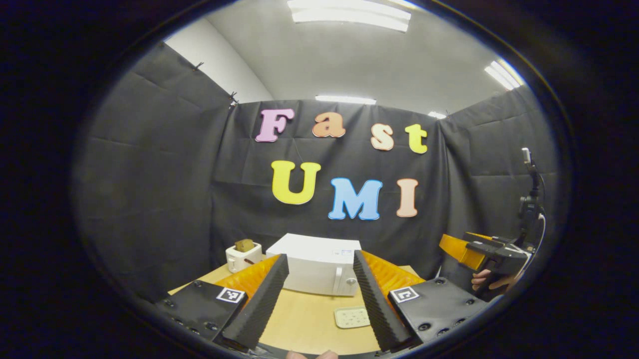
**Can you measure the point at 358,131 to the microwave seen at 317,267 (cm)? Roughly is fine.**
It comes to 111 cm.

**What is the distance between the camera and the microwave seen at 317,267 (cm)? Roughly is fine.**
Somewhere near 60 cm.

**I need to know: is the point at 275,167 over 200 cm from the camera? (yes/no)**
no

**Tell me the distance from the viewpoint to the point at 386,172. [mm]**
Close to 1142 mm.

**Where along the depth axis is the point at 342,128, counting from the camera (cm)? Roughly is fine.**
Roughly 121 cm.

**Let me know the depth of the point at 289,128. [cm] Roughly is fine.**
Close to 123 cm.

